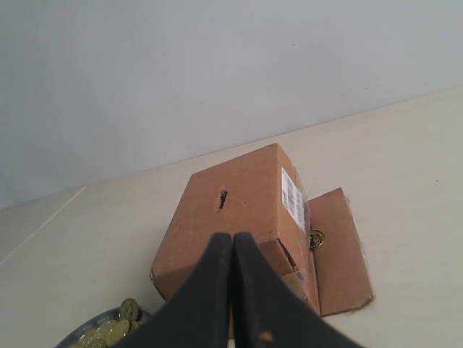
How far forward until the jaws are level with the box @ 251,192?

239 millimetres

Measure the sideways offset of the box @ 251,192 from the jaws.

right by 25 millimetres

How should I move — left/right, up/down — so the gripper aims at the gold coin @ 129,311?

left by 125 millimetres and down by 268 millimetres

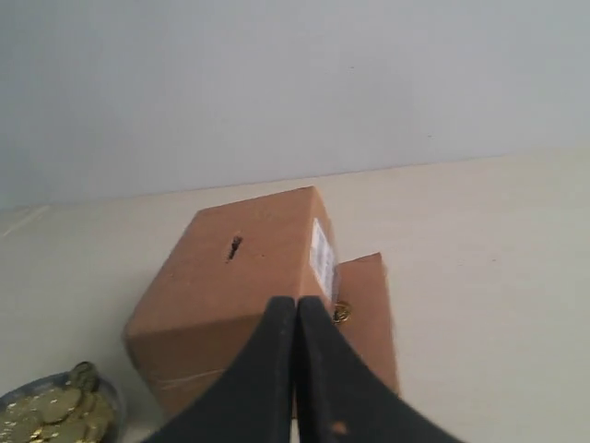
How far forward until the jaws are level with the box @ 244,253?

236 millimetres

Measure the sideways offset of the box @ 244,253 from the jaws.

left by 37 millimetres

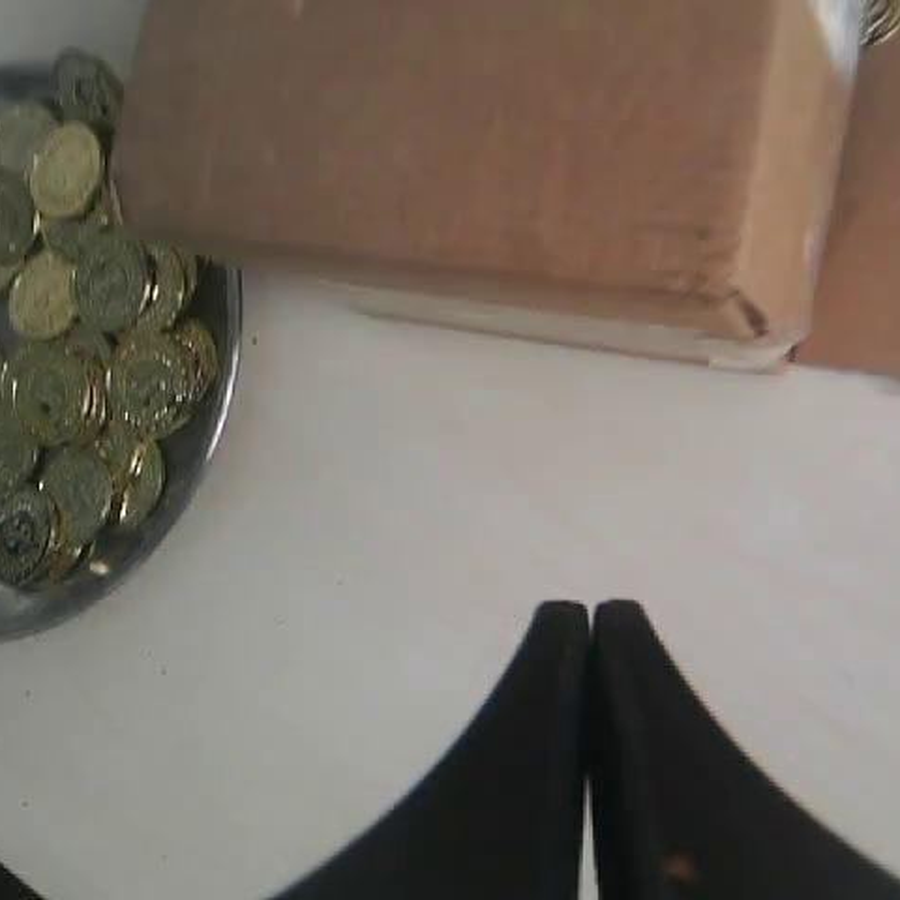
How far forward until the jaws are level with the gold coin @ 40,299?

215 millimetres

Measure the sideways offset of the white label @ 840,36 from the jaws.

right by 54 millimetres

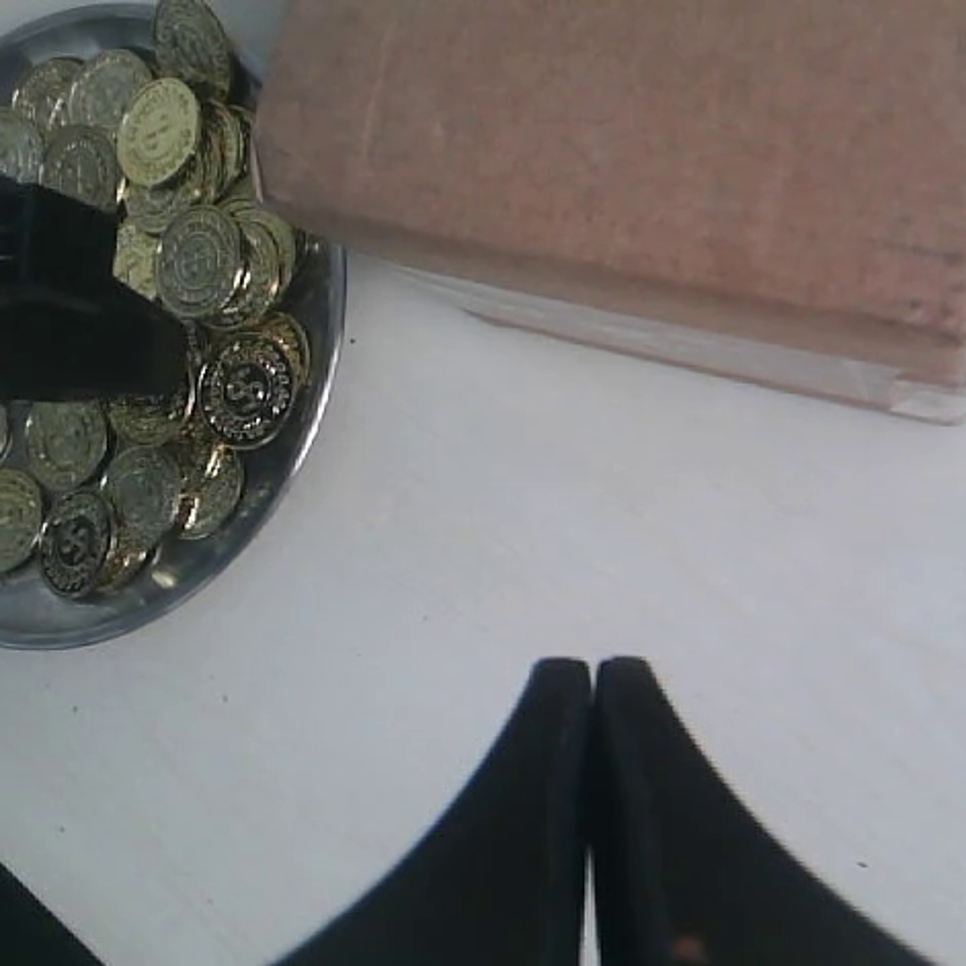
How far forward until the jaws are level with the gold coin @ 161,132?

232 millimetres

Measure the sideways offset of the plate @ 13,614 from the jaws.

left by 173 millimetres

